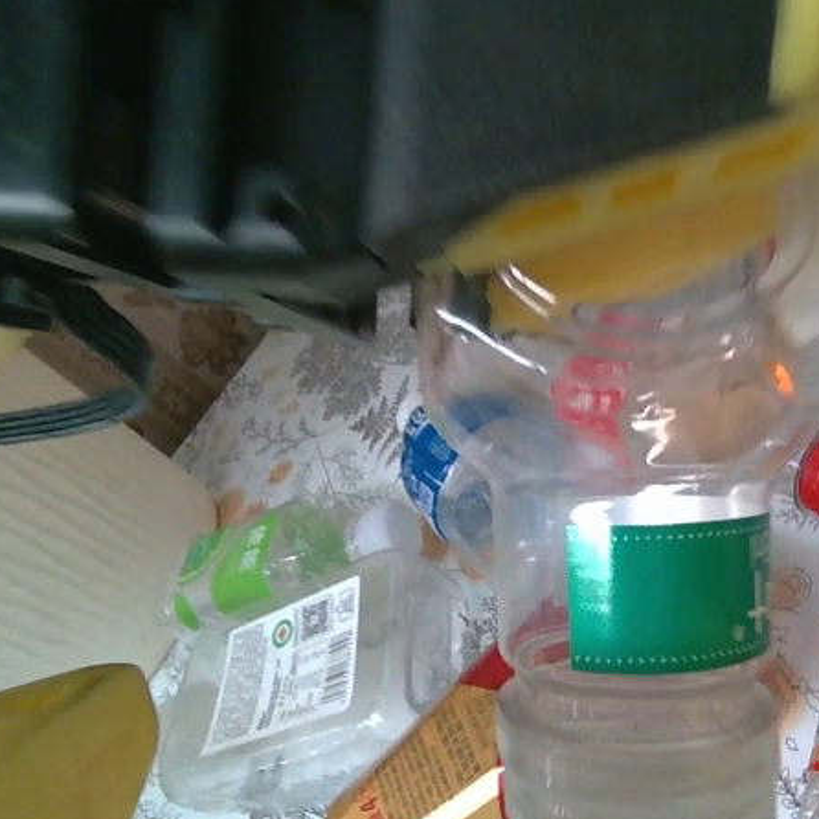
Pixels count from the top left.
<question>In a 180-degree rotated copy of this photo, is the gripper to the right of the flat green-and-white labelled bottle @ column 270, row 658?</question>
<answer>No.</answer>
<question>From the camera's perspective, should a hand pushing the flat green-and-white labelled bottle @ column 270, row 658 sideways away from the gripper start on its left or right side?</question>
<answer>Right.</answer>
